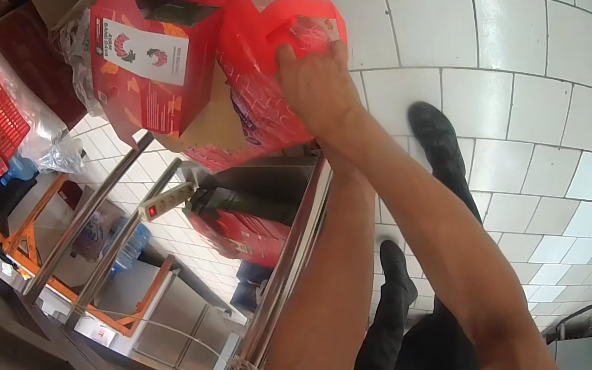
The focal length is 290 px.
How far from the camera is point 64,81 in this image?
0.456 meters

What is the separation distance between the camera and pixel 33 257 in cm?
108.3

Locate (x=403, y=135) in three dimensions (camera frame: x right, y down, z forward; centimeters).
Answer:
(30.8, -14.1, 76.2)

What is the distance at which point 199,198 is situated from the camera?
0.906 meters

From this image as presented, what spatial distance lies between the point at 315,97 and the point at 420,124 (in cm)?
48.6

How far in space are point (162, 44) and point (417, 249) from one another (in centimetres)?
33.9

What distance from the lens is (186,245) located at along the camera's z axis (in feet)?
6.585

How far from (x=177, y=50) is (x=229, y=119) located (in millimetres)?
200

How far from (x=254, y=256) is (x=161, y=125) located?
0.659 meters

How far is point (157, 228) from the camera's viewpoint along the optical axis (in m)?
1.966

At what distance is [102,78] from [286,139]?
1.066 feet

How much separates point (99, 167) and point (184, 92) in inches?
63.27

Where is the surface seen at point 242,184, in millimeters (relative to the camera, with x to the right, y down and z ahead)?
(-164, -1, 863)

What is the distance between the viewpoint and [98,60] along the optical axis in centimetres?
31.1

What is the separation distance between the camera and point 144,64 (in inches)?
11.47

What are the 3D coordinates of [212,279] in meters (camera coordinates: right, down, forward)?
(-0.700, 0.803, 2.271)

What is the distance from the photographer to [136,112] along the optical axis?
351 mm

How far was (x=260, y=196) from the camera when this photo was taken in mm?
825
